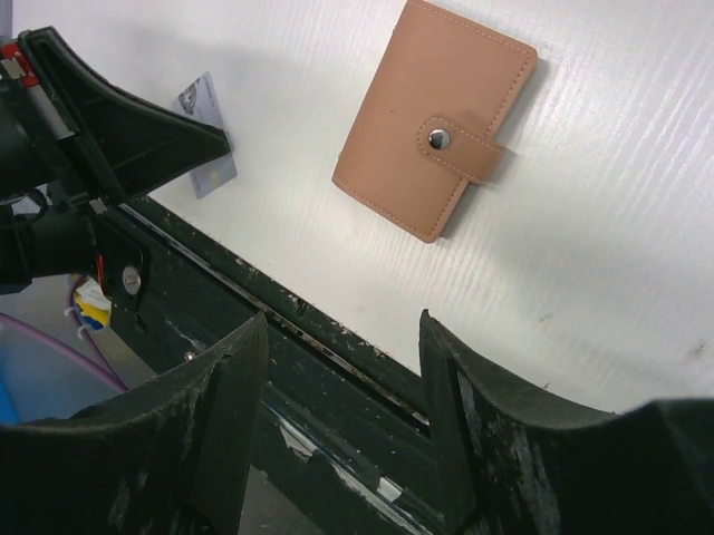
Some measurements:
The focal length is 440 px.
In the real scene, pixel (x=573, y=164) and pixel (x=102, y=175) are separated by 26.6 cm, point to point.
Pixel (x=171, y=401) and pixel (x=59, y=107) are 23.8 cm apart.
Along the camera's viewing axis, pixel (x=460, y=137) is 20.4 cm out.
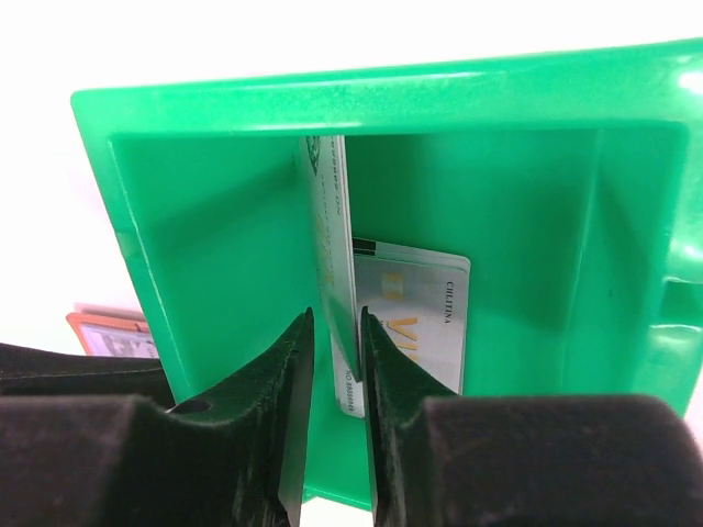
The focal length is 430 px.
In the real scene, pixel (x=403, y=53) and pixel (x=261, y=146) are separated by 5.4 cm, point to point.
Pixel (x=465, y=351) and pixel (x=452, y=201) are 6.2 cm apart.
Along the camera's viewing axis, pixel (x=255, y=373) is 9.4 cm out.
